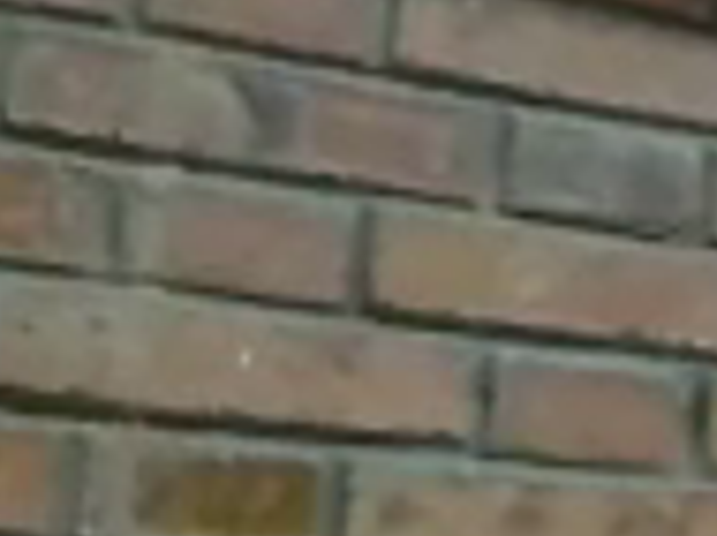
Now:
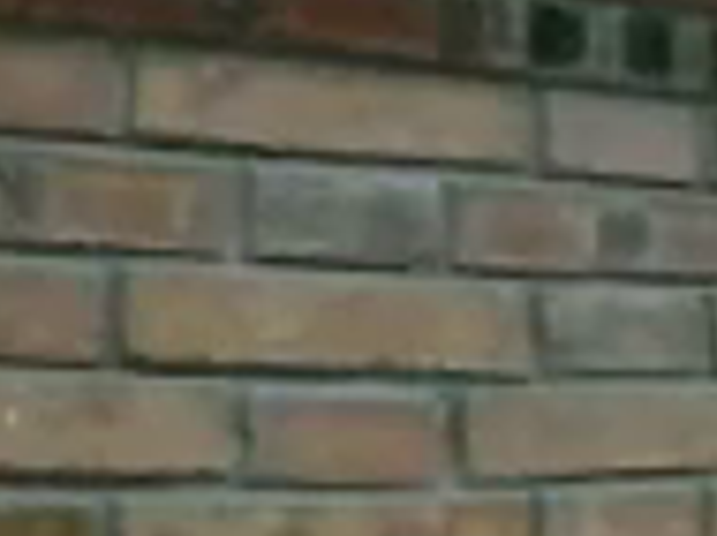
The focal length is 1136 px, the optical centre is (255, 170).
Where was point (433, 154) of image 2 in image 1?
[696, 118]
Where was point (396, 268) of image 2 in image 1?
[652, 235]
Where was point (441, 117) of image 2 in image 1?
[706, 79]
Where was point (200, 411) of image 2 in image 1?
[441, 370]
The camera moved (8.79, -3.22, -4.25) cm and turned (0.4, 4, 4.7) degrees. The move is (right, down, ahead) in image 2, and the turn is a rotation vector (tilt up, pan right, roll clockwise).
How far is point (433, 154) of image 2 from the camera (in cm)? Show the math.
Match in image 1: (696, 118)
Lens distortion: too large to triangulate
Depth by eye ≈ 63.6 cm
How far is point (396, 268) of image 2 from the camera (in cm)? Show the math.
Match in image 1: (652, 235)
Lens distortion: too large to triangulate
Depth by eye ≈ 62.1 cm
